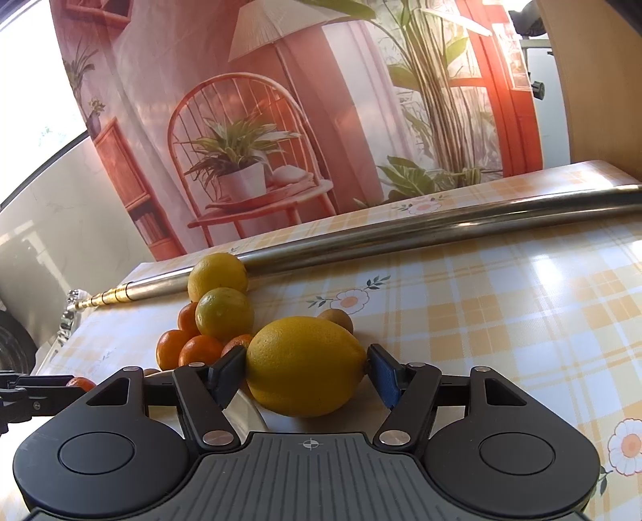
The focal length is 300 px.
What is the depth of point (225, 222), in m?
0.828
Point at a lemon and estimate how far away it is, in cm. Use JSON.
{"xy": [306, 366], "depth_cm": 11.6}
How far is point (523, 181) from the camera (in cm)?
28.4
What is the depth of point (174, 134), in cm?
68.2
